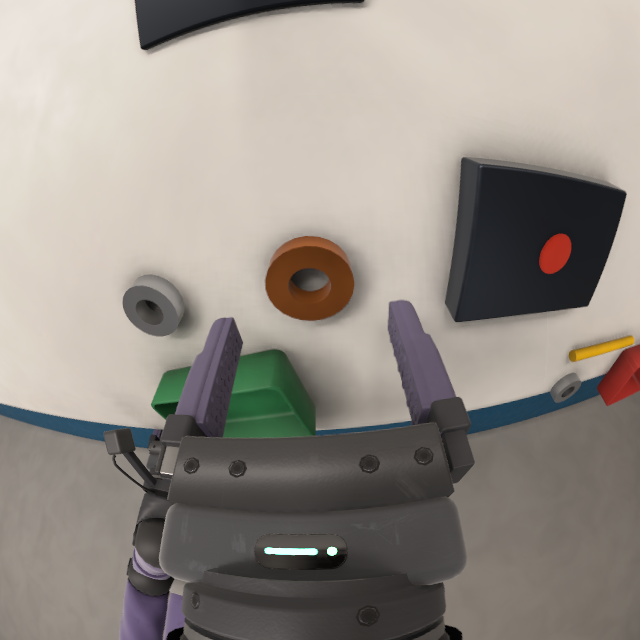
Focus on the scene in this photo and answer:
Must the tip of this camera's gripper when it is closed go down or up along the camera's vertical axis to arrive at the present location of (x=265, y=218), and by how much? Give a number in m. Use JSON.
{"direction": "up", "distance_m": 0.051}

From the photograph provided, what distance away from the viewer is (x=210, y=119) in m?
0.101

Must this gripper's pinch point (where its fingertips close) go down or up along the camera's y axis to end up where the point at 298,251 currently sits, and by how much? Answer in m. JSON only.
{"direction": "up", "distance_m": 0.034}

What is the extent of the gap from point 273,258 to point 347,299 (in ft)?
0.145

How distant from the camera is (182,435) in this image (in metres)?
0.078

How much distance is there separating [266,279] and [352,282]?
4.4 cm

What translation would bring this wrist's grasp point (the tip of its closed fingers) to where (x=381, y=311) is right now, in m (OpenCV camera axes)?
(0.041, -0.006, 0.043)

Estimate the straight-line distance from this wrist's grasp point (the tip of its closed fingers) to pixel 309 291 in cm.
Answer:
3.7

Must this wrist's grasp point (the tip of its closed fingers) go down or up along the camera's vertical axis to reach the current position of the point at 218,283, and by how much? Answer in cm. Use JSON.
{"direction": "up", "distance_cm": 2.2}

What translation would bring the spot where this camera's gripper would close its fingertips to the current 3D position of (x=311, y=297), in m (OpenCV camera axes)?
(-0.001, -0.014, 0.028)

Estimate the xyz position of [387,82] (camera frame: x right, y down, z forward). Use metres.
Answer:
(0.029, -0.102, 0.092)

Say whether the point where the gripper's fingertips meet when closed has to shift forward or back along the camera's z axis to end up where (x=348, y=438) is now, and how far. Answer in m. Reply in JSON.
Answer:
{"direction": "back", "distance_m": 0.064}

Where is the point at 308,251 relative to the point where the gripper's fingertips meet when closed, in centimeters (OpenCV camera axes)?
(-0.2, -3.4, 0.4)

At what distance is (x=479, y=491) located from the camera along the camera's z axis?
61.07 inches

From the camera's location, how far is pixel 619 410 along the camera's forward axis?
1.612 meters

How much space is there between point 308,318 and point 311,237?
4.5 centimetres

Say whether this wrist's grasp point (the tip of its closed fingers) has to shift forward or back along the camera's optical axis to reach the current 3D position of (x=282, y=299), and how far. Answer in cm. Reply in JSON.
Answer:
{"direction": "forward", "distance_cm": 2.2}

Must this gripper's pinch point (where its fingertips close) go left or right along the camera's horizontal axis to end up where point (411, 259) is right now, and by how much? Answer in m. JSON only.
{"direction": "right", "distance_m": 0.054}

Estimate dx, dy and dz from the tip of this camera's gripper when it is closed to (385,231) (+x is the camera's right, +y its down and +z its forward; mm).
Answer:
(37, -46, 10)

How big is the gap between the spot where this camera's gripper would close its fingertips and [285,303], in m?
0.029
